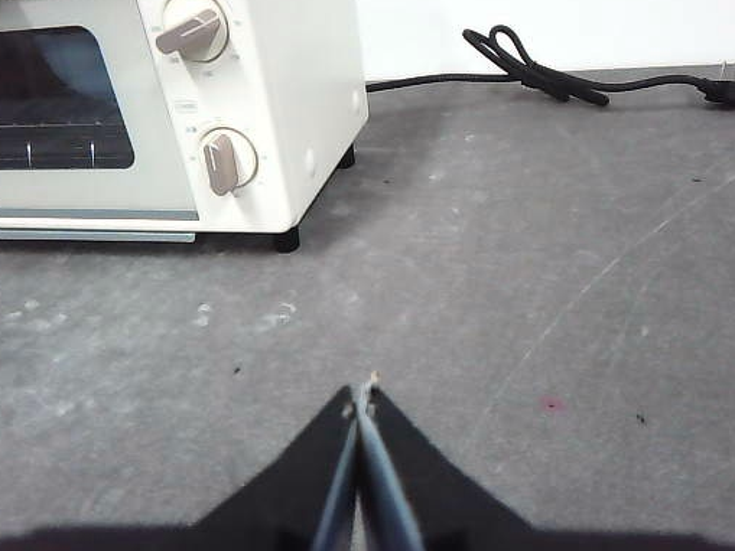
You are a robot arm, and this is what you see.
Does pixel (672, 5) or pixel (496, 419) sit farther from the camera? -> pixel (672, 5)
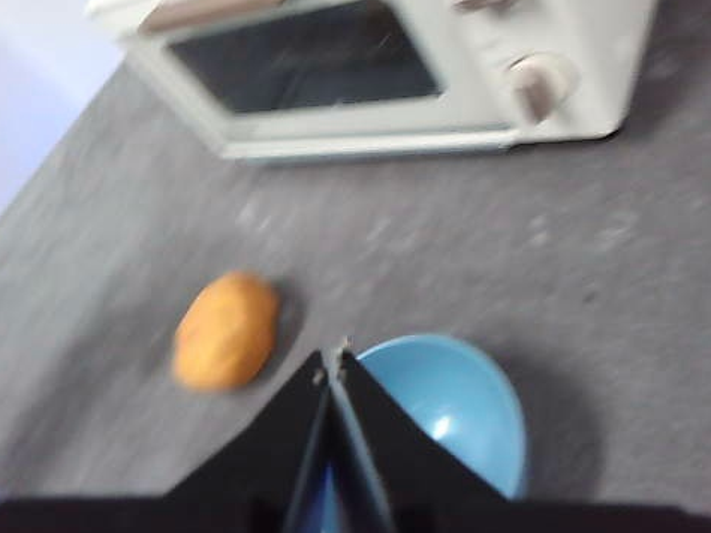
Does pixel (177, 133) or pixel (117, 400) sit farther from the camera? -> pixel (177, 133)
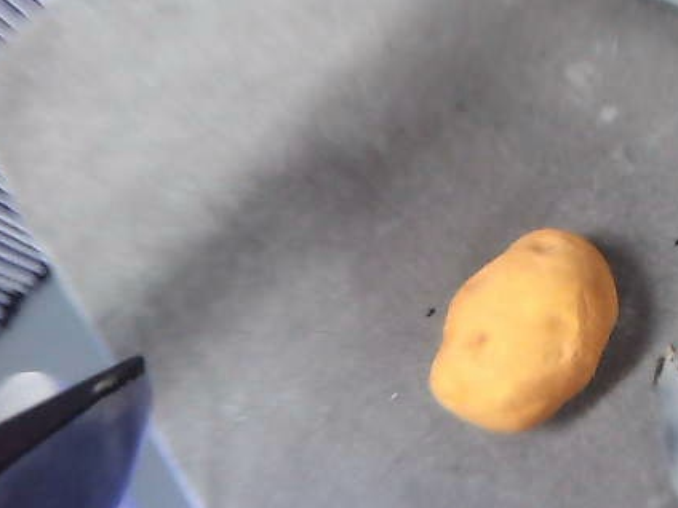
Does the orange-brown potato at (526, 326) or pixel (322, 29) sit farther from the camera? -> pixel (322, 29)
